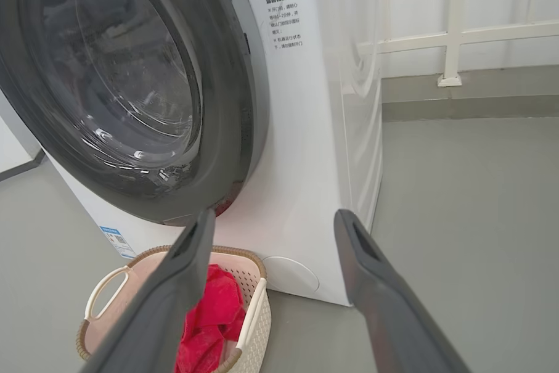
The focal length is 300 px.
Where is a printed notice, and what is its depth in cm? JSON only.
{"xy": [282, 8], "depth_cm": 30.6}
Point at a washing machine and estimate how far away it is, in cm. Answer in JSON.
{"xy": [241, 47], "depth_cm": 30.6}
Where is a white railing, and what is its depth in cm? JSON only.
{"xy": [458, 36], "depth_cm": 106.6}
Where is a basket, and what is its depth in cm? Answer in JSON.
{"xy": [247, 269], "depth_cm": 58.0}
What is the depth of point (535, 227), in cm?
64.6
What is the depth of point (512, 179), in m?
0.780
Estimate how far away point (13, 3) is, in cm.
39.8
